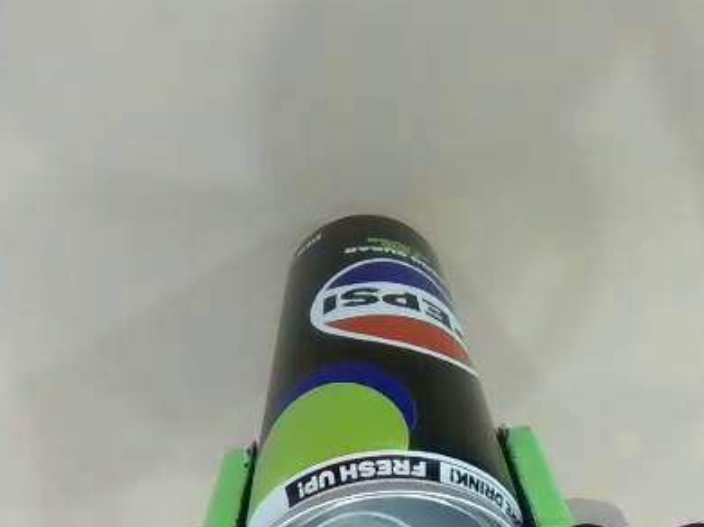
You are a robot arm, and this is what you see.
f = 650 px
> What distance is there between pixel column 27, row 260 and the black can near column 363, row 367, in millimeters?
175 mm
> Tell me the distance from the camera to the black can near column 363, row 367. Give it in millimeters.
136 mm
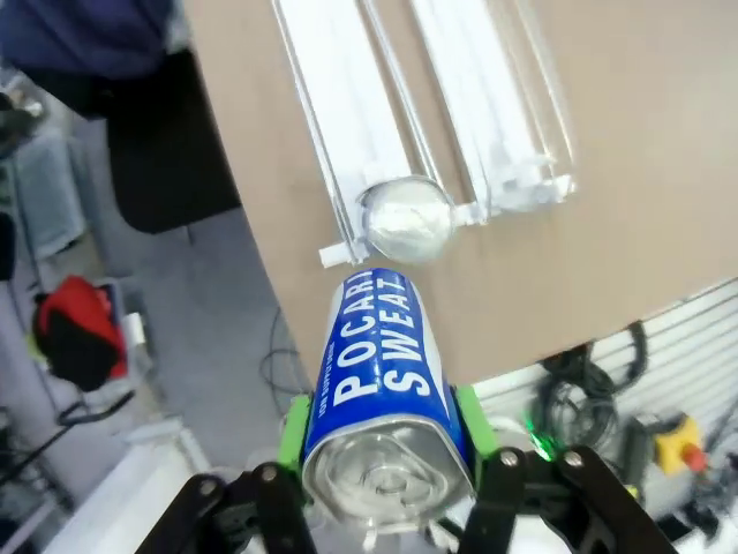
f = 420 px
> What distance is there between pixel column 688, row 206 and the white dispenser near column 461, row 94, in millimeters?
284 mm
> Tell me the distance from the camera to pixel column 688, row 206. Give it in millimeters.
365 mm
